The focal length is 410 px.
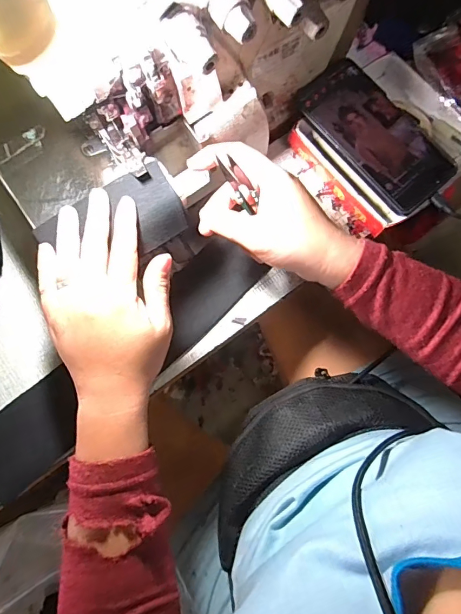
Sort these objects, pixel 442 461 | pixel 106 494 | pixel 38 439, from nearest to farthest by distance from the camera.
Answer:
pixel 442 461, pixel 106 494, pixel 38 439

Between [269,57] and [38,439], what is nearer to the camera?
[269,57]

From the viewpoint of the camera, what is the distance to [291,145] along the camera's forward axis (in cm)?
44.5

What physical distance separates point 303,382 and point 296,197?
0.760 feet

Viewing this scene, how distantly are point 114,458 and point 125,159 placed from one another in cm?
22.4

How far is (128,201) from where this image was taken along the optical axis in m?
0.317

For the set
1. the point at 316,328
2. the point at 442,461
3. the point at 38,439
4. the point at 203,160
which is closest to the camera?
the point at 442,461

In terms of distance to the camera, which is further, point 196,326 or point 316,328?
point 316,328

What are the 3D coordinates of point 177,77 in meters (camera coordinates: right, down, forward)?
(-0.037, -0.162, 0.287)

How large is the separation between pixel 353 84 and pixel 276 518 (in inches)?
16.70

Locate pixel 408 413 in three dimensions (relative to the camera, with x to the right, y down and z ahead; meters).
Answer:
(0.176, 0.105, 0.409)

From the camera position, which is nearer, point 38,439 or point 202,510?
point 38,439

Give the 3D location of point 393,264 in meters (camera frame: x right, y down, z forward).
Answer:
(0.117, -0.031, 0.294)

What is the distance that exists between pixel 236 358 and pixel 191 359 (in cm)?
72.1

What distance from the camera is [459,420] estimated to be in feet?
1.483

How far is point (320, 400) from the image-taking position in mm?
428

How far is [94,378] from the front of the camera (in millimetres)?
298

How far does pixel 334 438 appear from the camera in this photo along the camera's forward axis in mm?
400

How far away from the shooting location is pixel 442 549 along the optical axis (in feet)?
0.691

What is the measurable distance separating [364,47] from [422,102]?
94 mm

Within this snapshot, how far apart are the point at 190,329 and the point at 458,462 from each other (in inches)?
10.11

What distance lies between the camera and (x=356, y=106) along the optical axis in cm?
41.2

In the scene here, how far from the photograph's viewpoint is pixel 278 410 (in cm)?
43.6
